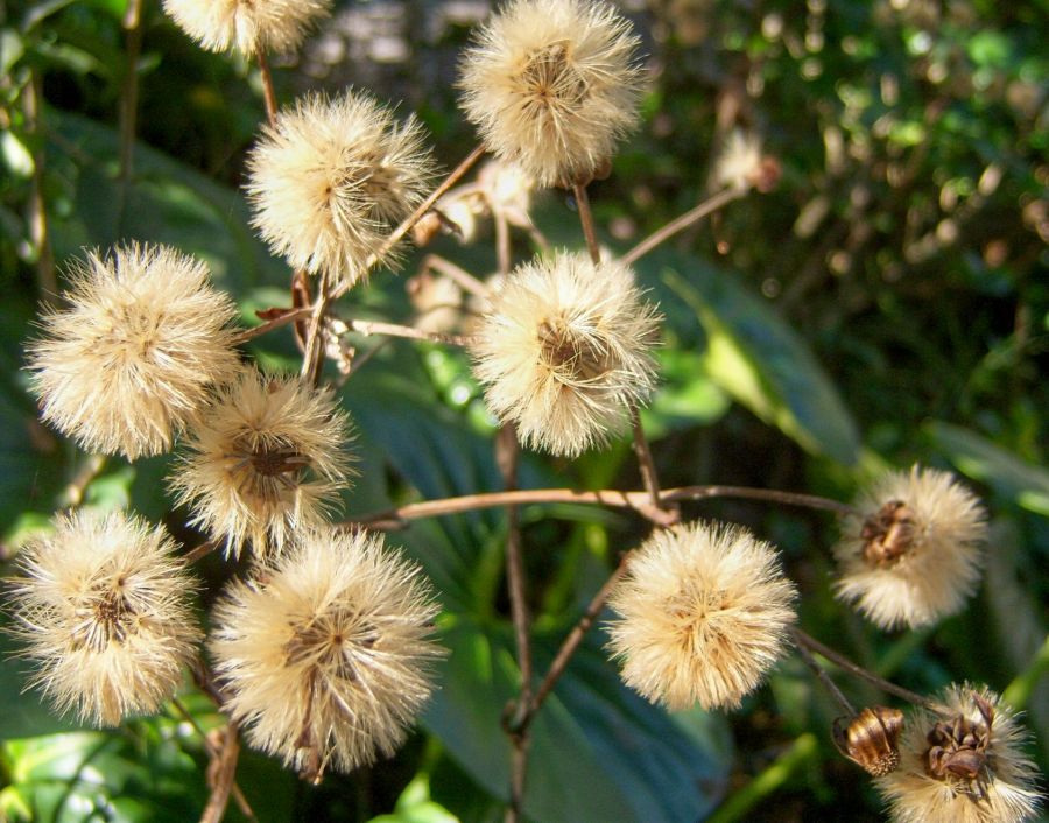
Q1. Wider than 0.01 m? I mean the yellow-tinged seed head at 699,617.
A1. yes

Q2. how wide is the dried flower head at 326,652, more than 0.05 m?
A2. no

Q3. Give me the longest visible dimension of the thin branch at 602,500. Tell me briefly.
A3. Around 0.061 m long.

Q4. Range to the dried flower head at 326,652? Tell me briefly.
A4. Roughly 0.141 m from the viewpoint.

